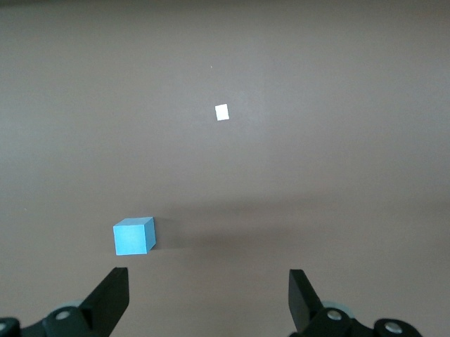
From the jaws, how far left or right is the blue block at (135, 238)?
1: right by 16.7 cm
2: left by 16.7 cm
Answer:
2
How far forward must the end effector still travel before its fingertips draw level with the blue block at (135, 238)?
1: 17.1 cm
2: 35.2 cm
Answer:
2
